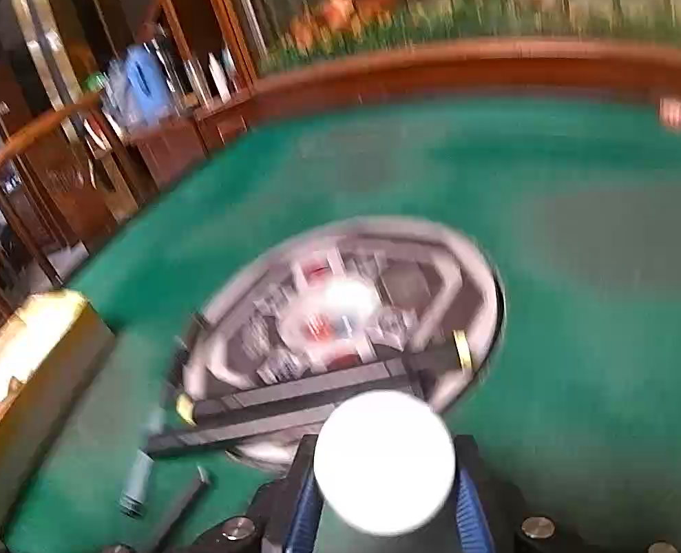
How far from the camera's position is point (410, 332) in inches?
8.43

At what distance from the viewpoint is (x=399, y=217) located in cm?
31.3

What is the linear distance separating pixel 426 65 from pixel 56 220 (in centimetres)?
344.9

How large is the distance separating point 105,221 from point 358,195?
0.973m

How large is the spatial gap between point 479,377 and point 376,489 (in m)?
0.106

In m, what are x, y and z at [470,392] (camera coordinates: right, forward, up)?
(0.057, 0.176, -0.051)

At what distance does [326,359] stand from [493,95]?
1.510 feet

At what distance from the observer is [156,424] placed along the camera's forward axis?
21.9 centimetres

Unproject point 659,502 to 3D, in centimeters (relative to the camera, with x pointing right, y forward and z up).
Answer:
(11.6, 10.5, -7.9)

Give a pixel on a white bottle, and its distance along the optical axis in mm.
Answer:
[383, 461], 93 mm

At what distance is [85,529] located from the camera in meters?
0.172

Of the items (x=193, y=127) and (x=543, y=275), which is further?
(x=193, y=127)

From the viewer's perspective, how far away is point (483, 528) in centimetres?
7.0

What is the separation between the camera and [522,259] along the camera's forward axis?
236mm

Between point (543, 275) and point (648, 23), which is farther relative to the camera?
point (648, 23)

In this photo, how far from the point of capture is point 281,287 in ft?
0.933

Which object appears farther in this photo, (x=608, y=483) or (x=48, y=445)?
(x=48, y=445)

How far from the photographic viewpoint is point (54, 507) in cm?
18.9
